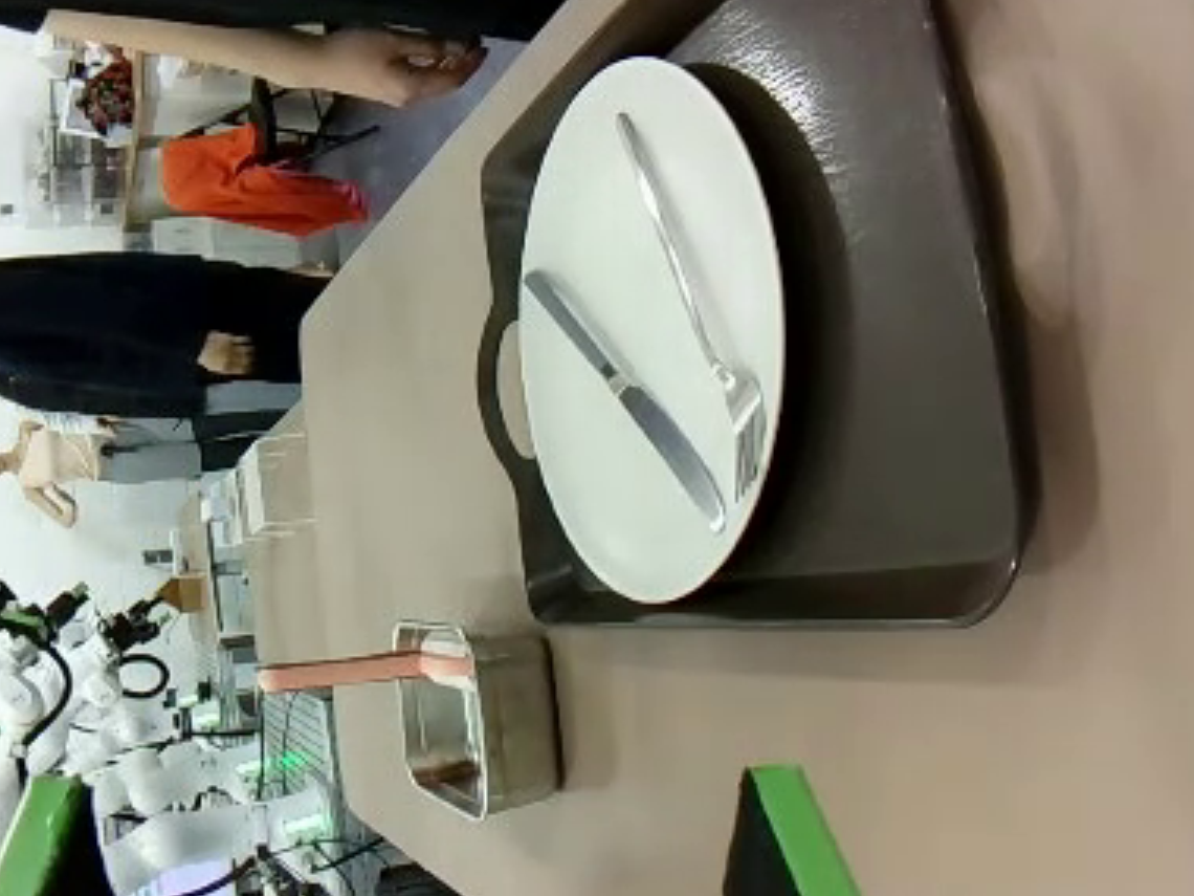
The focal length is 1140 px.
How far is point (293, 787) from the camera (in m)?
2.540
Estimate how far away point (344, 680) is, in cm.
74.6
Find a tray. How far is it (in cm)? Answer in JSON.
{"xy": [793, 1], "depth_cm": 41.9}
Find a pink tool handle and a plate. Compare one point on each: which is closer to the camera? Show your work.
Pink tool handle: pixel (375, 668), depth ≈ 75.2 cm
Plate: pixel (626, 510), depth ≈ 56.5 cm
Compare the depths: 56.5 < 75.2
Answer: plate
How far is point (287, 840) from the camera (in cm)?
222.9
